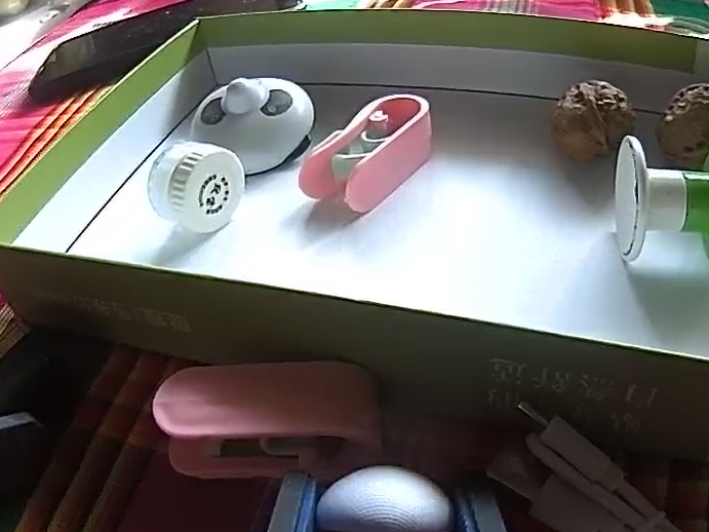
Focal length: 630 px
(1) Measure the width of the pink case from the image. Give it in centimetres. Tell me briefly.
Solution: 2.4 centimeters or so.
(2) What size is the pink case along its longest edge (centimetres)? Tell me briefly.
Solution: My estimate is 4.6 centimeters.
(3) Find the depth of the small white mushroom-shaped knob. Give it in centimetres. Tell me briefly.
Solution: About 10.7 centimeters from the camera.
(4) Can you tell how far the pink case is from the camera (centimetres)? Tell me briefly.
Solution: Somewhere near 12.5 centimeters.
